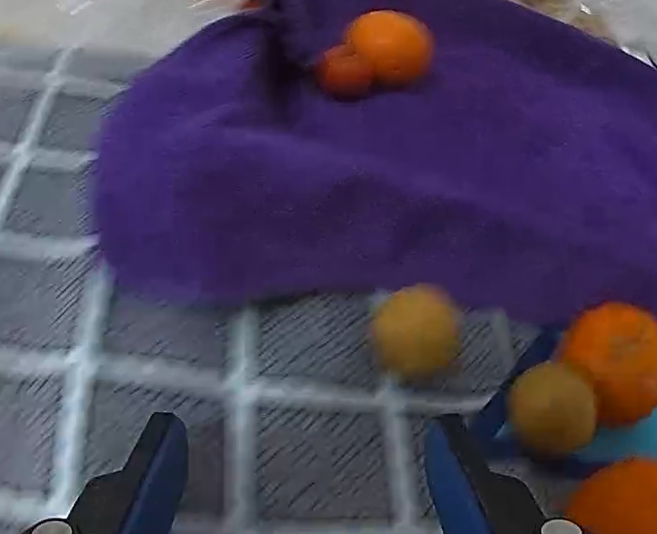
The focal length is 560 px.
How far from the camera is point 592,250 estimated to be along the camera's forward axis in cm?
16.2

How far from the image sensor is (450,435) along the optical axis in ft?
0.343

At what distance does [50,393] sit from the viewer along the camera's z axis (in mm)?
126

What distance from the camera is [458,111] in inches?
9.88

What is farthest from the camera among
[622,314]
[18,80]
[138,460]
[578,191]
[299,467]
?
[578,191]

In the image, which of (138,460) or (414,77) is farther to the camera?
(414,77)

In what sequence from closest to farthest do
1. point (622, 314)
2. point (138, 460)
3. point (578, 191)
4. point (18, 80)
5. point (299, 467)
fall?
point (138, 460)
point (299, 467)
point (622, 314)
point (18, 80)
point (578, 191)

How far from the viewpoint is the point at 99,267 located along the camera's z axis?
0.152 meters

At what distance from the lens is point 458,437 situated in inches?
4.10

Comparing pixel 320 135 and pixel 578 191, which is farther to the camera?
pixel 578 191

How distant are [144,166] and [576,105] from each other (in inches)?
10.34

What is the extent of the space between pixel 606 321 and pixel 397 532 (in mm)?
90

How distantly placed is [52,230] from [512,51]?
272mm

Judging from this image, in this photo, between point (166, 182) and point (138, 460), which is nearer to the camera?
point (138, 460)

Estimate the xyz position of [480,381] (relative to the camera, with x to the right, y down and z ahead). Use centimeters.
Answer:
(4.6, 3.5, 16.3)

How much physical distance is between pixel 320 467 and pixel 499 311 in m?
0.082

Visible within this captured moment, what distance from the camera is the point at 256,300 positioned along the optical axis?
0.529ft

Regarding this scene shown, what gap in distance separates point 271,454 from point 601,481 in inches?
3.43

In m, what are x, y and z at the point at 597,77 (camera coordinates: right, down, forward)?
(0.171, -0.121, 0.311)

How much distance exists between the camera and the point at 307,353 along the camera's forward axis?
0.507 ft

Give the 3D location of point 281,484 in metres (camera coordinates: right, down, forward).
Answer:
(-0.011, 0.053, 0.129)

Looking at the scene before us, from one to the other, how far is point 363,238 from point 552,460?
0.288 feet

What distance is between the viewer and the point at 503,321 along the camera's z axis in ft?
0.592
